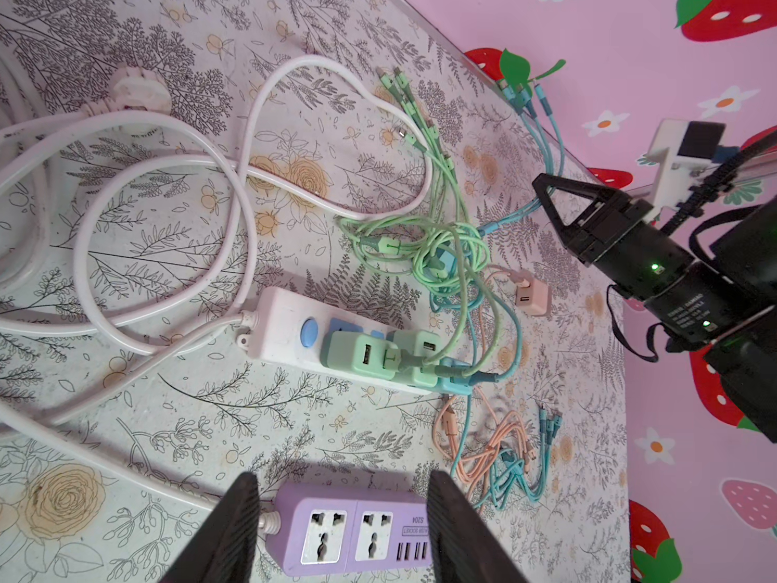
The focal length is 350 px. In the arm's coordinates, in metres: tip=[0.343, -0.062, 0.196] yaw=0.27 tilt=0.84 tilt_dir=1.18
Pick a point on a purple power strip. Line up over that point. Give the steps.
Purple power strip: at (379, 516)
Where the gripper would land: (202, 400)
Error right in the image ~ 0.137 m
Error up in the image ~ -0.094 m
Image right, in the arm's axes = (cos(yaw), sin(yaw)) = (cos(0.27), sin(0.27)) = (0.964, 0.267)
Image up, in the arm's axes = (-sin(yaw), cos(yaw)) = (-0.267, 0.964)
Move = error right * image right + error up * image up = 0.137 * (0.964, 0.267) + (-0.094) * (-0.267, 0.964) = (0.157, -0.054) m
Goal = tip + move = (0.343, -0.062) + (0.157, -0.054) = (0.500, -0.116) m
Length of the move = sqrt(0.157**2 + (-0.054)**2) = 0.166 m
Lined up before moving (within 0.02 m)? 0.166 >= 0.02, so no
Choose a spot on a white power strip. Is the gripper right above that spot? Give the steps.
White power strip: at (295, 321)
Where the gripper would land: (202, 400)
Error right in the image ~ 0.057 m
Error up in the image ~ 0.052 m
Image right, in the arm's axes = (cos(yaw), sin(yaw)) = (cos(0.27), sin(0.27)) = (0.964, 0.267)
Image up, in the arm's axes = (-sin(yaw), cos(yaw)) = (-0.267, 0.964)
Move = error right * image right + error up * image up = 0.057 * (0.964, 0.267) + 0.052 * (-0.267, 0.964) = (0.041, 0.065) m
Goal = tip + move = (0.343, -0.062) + (0.041, 0.065) = (0.384, 0.003) m
Length of the move = sqrt(0.041**2 + 0.065**2) = 0.077 m
Lined up (within 0.02 m)? 0.077 >= 0.02, so no
